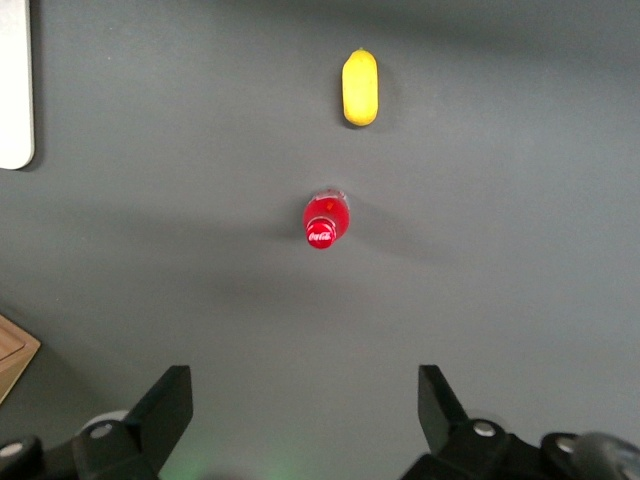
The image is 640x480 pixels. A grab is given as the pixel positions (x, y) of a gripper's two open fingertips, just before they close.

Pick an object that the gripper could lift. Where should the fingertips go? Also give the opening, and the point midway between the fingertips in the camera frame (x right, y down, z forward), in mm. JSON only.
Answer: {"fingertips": [[334, 91], [383, 88]], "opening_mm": 60, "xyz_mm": [42, -184, 469]}

